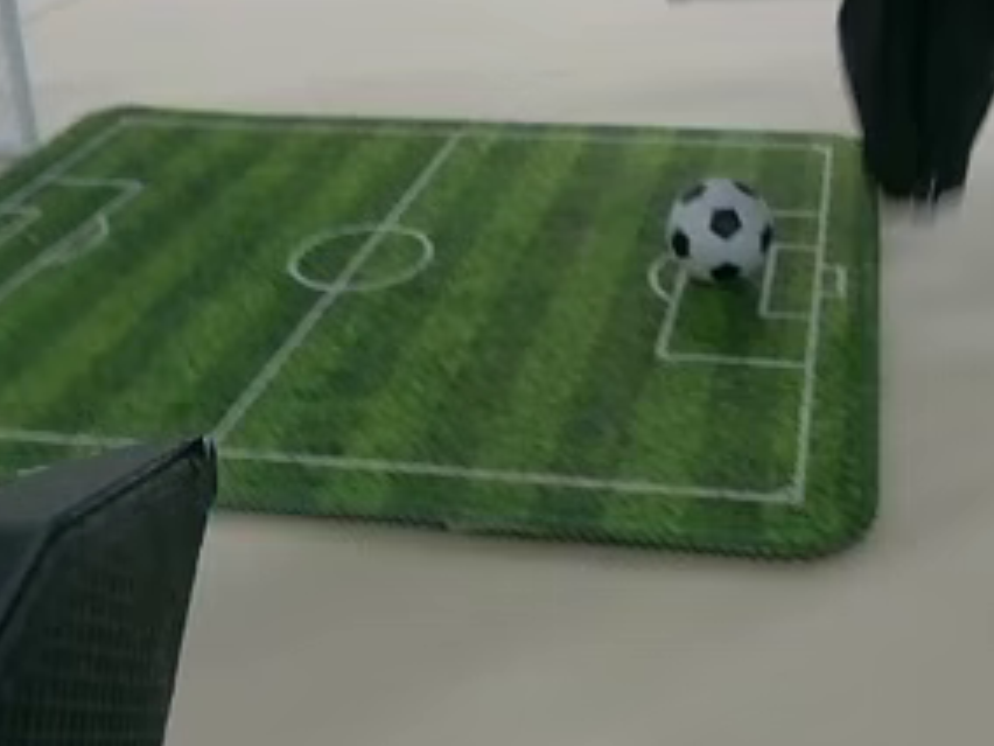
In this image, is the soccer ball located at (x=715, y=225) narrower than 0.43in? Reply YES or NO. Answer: NO
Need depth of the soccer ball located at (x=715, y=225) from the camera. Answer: about 0.301m
